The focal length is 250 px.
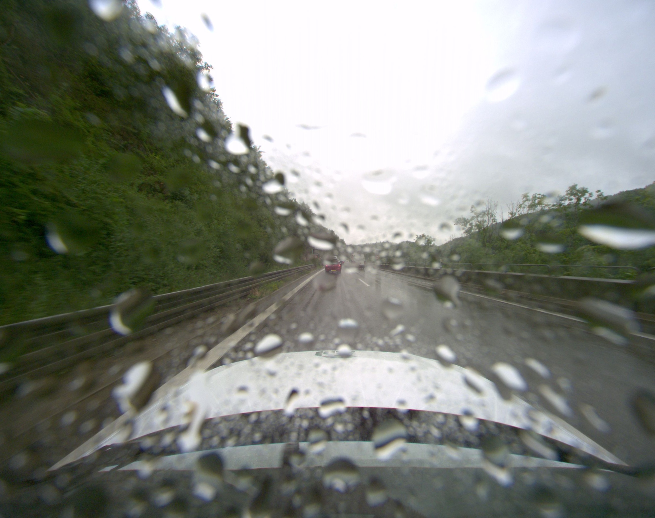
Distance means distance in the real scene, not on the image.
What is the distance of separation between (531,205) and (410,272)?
1211cm

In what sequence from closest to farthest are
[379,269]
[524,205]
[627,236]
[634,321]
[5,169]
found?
[5,169] → [634,321] → [627,236] → [524,205] → [379,269]

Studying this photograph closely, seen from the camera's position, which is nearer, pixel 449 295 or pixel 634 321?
pixel 634 321

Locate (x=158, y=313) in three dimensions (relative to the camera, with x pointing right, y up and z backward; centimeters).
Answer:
(-328, -104, -465)

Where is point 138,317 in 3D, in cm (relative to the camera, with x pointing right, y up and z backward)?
(-338, -103, -426)

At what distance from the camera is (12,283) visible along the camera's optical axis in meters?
4.15

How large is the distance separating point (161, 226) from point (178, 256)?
1.33 m

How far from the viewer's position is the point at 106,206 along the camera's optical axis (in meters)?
6.29

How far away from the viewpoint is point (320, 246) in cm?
4682

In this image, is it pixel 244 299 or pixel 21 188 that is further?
pixel 244 299

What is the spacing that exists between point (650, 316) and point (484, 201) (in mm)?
26009

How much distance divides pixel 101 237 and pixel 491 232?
34.8m

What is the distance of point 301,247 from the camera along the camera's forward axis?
141 ft

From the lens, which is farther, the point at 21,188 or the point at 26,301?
the point at 21,188

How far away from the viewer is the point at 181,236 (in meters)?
9.15

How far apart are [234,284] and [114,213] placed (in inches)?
141

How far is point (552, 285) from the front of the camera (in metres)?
8.57

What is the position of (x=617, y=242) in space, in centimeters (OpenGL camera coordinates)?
(1727, 87, -1483)

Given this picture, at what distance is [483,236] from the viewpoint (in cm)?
2858

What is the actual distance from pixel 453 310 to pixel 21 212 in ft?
31.8

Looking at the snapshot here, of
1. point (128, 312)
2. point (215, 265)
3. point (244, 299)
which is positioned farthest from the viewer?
point (215, 265)

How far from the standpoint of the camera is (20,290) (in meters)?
4.30

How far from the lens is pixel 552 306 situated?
766cm
